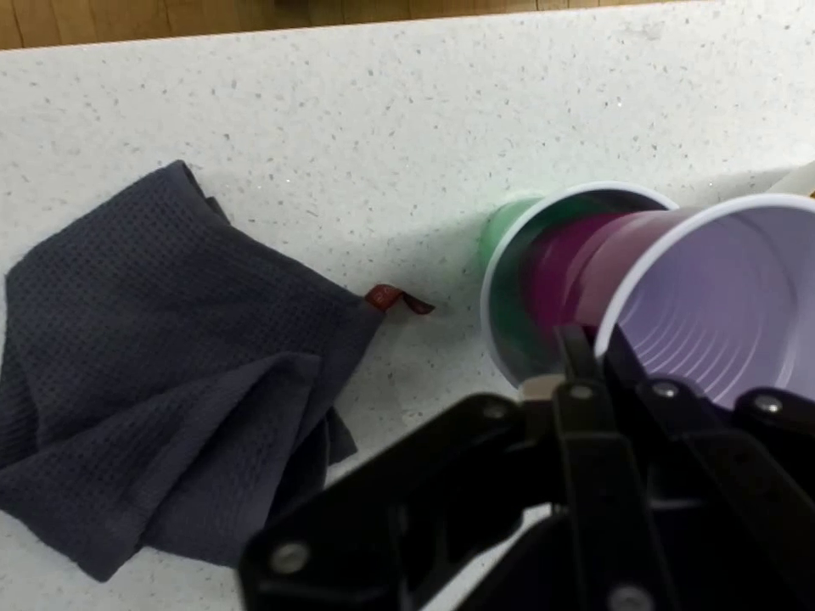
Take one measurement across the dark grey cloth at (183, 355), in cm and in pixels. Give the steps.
Real size ~ 17.8 cm
Endpoints: (44, 541), (266, 247)
Apparent size = sqrt((266 - 44)**2 + (541 - 247)**2) = 368 px
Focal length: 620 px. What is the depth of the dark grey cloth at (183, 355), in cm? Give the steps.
Depth = focal length * real size / apparent size = 620 * 17.8 / 368 = 30.0 cm
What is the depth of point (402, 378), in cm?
35.7
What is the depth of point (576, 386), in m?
0.13
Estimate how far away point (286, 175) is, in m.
0.32
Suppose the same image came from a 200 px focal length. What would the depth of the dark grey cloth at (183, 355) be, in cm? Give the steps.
Depth = focal length * real size / apparent size = 200 * 17.8 / 368 = 9.7 cm
